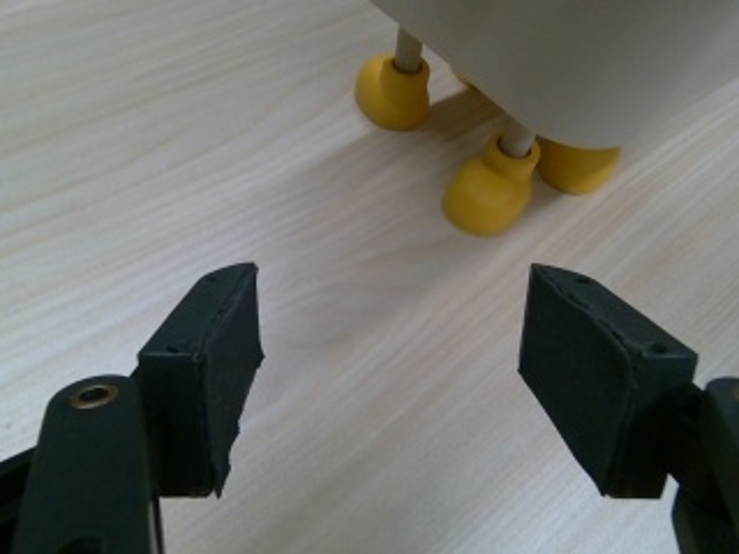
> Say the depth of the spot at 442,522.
The spot at 442,522 has a depth from the camera of 16.6 cm.
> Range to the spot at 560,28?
The range from the camera to the spot at 560,28 is 14.1 cm.
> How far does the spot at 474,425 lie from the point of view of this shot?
The spot at 474,425 has a depth from the camera of 18.4 cm.
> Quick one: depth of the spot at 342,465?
The z-distance from the camera to the spot at 342,465 is 17.2 cm.
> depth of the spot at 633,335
From the lens, the spot at 633,335 is about 7.7 cm away.
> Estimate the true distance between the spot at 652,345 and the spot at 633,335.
The direct distance between the spot at 652,345 and the spot at 633,335 works out to 0.3 cm.
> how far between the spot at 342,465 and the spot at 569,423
The segment joining the spot at 342,465 and the spot at 569,423 has a length of 10.1 cm.
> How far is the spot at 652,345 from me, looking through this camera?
Looking through the camera, the spot at 652,345 is about 7.5 cm away.
